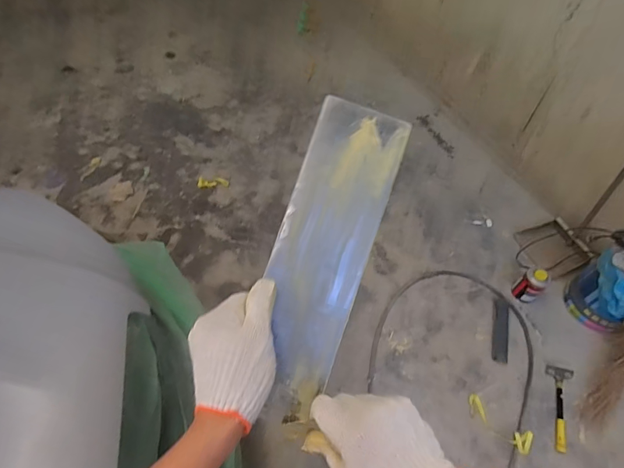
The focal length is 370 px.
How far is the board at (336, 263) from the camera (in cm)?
38.9
